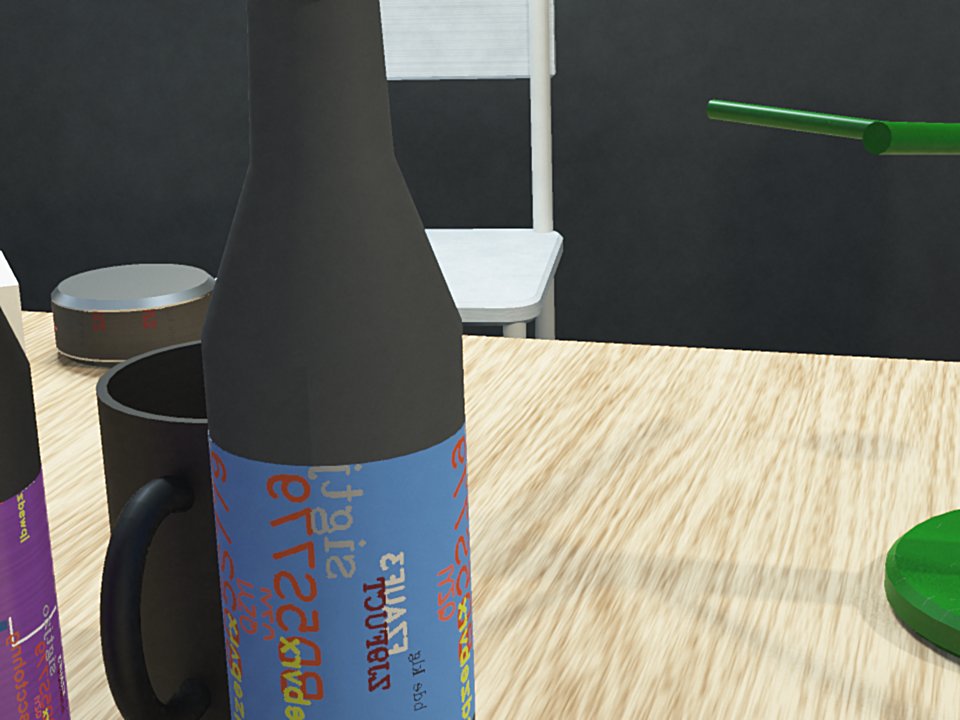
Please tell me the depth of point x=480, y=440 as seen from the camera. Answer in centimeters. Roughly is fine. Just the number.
71

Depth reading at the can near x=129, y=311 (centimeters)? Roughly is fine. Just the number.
82

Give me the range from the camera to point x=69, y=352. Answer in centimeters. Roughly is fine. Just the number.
84

